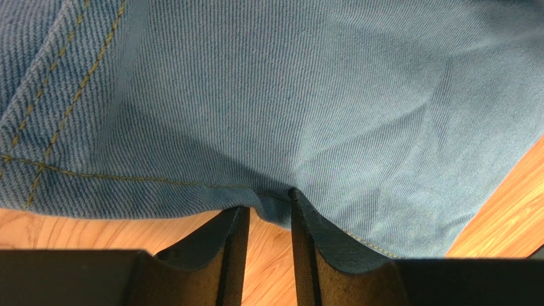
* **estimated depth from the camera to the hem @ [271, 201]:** 15 cm
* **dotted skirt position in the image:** Not visible
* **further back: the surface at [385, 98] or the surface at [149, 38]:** The surface at [385, 98]
